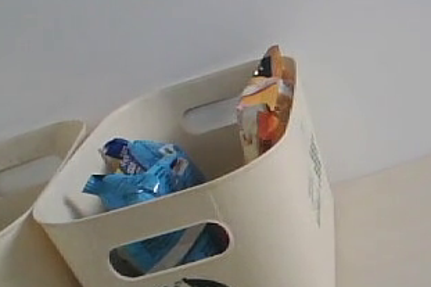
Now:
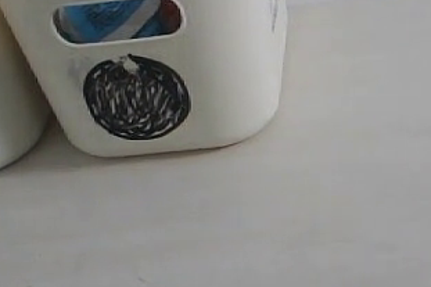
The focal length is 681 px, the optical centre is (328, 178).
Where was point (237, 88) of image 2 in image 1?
out of view
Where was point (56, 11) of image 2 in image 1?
[112, 251]
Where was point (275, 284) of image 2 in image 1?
out of view
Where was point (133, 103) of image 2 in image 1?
out of view
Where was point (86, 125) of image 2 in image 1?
out of view
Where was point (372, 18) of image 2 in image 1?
[415, 185]
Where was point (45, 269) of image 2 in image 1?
out of view
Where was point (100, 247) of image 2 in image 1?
out of view
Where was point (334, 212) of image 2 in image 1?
out of view
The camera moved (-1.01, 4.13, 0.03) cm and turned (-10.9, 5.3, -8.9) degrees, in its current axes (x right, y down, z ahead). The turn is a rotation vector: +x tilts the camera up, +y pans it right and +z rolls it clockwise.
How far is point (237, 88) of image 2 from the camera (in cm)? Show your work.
Match in image 1: out of view, so can't triangulate
Depth: about 45.4 cm
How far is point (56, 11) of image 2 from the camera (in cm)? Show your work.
Match in image 1: (112, 251)
Lens distortion: small
Corrected for the turn = (112, 251) rotated by (10.9, -5.3, 8.9) degrees = (41, 81)
Parallax in y = 81 - 11 = 70 px
Pixels from centre = 81 - 178 = -97 px
Depth = (focal length * move down - pixels from centre * move ahead) / parallax = (681 * 4.13 - (-97) * 0.03) / 70 = (2812.53 - (-2.91)) / 70 = 2815.44 / 70 = 40.2 cm
